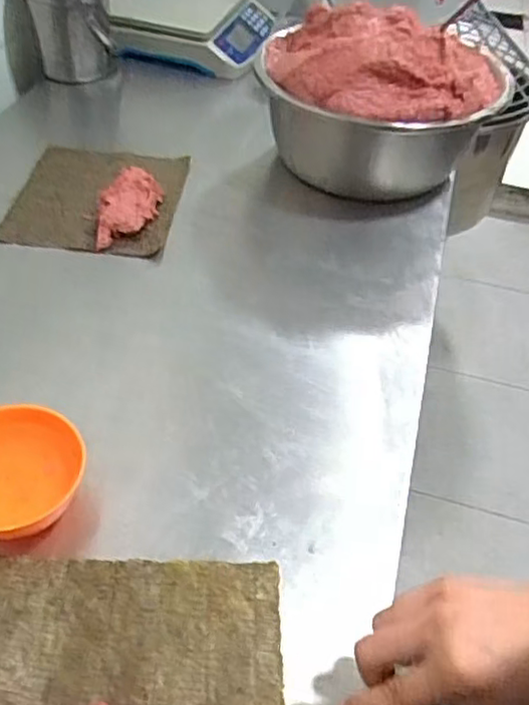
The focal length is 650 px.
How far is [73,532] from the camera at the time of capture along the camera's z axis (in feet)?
1.514

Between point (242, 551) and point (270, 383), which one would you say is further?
point (270, 383)

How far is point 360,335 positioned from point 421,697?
0.357 m

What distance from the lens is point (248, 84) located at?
0.979m

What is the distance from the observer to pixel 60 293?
0.635 meters

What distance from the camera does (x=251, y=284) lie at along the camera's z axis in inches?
26.35

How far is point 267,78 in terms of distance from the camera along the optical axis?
740mm

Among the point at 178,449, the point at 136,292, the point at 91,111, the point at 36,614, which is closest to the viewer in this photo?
the point at 36,614

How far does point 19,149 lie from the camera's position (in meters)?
0.810

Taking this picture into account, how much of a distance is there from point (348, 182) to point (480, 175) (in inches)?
30.63

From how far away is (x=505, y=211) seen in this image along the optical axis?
2.152 meters

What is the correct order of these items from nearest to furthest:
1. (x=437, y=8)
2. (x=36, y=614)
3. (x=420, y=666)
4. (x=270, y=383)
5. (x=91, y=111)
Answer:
(x=420, y=666) < (x=36, y=614) < (x=270, y=383) < (x=91, y=111) < (x=437, y=8)

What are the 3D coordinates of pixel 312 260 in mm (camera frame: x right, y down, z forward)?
(50, -97, 703)

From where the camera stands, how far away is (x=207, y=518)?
484 mm

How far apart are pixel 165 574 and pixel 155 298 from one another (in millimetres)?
289

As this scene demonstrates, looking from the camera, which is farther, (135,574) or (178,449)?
(178,449)

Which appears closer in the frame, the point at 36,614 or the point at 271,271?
the point at 36,614

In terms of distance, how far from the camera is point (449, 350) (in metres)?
1.762

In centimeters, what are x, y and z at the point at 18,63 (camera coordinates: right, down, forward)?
(-35.9, -42.1, 94.4)

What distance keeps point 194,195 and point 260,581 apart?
474mm

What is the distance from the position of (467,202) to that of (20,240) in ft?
3.621

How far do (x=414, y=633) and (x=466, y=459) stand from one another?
4.172 ft

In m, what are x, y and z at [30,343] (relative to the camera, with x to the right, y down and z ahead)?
(-0.216, -0.008, 0.590)
